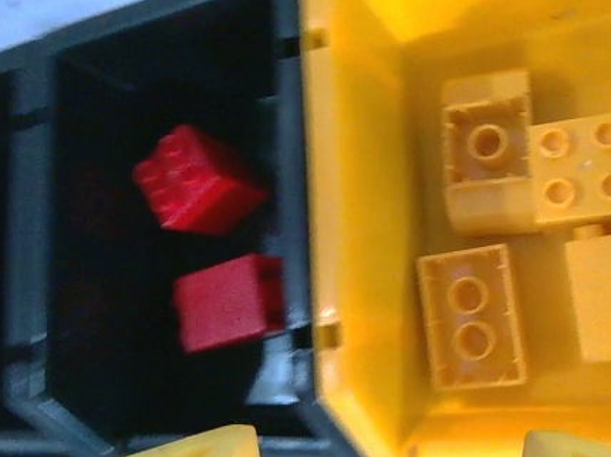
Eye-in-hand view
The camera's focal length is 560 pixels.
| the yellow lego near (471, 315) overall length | 4.7 cm |
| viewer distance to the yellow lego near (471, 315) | 19.7 cm |
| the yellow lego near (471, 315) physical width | 3.2 cm |
